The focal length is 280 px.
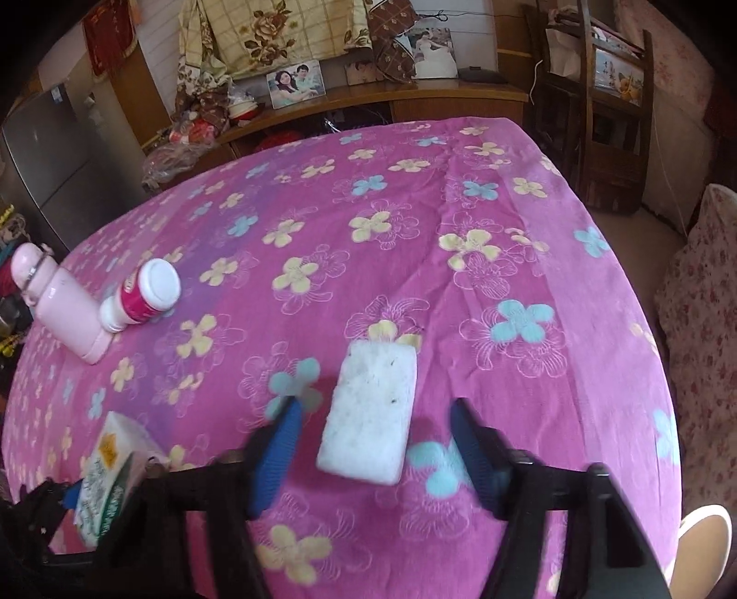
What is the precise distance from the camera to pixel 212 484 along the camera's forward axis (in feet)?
0.202

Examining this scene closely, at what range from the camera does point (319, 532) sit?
108 mm

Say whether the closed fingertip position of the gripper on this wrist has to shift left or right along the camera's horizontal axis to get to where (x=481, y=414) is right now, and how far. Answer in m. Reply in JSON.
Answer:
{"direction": "right", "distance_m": 0.053}

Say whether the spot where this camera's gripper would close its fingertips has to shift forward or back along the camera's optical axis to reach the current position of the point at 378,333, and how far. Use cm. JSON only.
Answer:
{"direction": "forward", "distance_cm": 3.7}

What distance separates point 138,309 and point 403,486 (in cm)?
25.1

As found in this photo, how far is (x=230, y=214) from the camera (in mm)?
299

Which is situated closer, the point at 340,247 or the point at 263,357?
the point at 263,357

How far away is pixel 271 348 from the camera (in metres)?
0.174

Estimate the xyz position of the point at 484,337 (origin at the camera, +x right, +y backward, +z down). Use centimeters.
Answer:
(6.3, -15.2, 0.7)

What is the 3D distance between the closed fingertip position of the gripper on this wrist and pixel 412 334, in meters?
0.050

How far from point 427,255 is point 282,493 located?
0.581ft

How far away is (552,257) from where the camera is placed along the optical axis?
17.6 cm

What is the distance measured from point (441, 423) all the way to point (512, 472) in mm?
63

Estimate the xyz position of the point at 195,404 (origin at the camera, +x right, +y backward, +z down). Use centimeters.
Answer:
(-12.0, -15.9, 5.4)

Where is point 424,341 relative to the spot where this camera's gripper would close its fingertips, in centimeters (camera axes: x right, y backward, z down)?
(2.7, -2.9, -2.7)

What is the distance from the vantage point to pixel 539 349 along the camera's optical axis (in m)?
0.141

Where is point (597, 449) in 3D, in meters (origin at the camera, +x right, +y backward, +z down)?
(0.117, -0.102, 0.065)

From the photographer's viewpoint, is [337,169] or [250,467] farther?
[337,169]

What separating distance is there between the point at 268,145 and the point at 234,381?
1.256m

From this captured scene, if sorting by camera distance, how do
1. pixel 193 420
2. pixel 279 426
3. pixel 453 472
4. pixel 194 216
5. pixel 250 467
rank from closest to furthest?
pixel 250 467 → pixel 279 426 → pixel 453 472 → pixel 193 420 → pixel 194 216

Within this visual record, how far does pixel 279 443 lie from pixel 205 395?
4.18 inches

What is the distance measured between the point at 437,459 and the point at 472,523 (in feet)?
0.122

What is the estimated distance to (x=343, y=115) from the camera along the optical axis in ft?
3.233

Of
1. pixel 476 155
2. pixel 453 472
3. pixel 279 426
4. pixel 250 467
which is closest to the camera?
pixel 250 467

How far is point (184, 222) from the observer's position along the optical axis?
1.081 feet

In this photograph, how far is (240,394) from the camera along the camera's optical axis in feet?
0.521
